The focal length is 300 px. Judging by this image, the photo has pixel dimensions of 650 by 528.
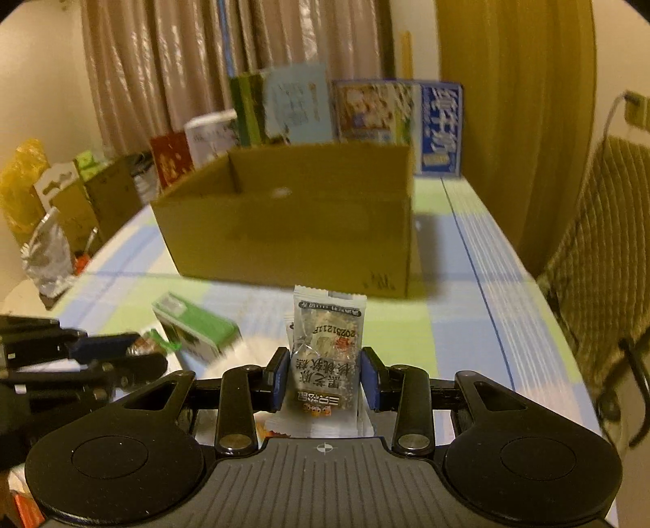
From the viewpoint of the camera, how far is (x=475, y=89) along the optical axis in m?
0.601

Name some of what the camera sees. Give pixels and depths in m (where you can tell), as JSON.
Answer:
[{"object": "checked bench", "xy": [467, 317], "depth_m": 0.320}, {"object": "green carton", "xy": [199, 329], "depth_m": 0.268}, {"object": "clear snack packet", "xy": [328, 358]}]

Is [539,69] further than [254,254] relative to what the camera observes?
Yes

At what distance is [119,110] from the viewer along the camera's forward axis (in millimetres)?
1444

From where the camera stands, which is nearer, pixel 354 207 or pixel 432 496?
pixel 432 496

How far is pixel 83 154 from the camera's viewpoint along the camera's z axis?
112.1 centimetres

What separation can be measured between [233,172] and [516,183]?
747 millimetres

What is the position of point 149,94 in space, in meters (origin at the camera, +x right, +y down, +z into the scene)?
(-0.995, -0.987, 1.327)

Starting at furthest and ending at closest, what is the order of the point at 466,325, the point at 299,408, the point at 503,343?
the point at 466,325 > the point at 503,343 > the point at 299,408

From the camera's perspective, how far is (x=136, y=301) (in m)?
0.403

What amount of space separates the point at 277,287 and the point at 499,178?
69.8 cm

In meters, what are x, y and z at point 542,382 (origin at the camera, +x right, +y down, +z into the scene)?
(0.218, 0.115, 0.230)

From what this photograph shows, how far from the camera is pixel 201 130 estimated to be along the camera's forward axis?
61.4cm

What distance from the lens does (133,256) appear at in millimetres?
513

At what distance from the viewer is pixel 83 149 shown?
145.7 centimetres

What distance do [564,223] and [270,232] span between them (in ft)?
3.172

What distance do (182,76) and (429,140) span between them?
56.67 inches

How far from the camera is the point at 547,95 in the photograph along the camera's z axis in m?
0.561
